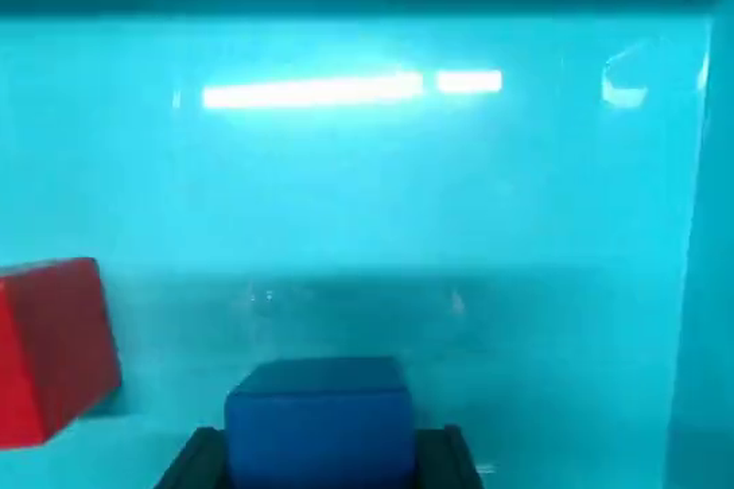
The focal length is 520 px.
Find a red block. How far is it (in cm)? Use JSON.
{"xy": [15, 354], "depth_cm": 13.8}
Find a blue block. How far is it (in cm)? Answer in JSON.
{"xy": [321, 461], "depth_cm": 12.2}
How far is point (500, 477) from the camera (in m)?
0.20
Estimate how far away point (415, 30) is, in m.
0.17
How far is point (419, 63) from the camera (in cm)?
17.3
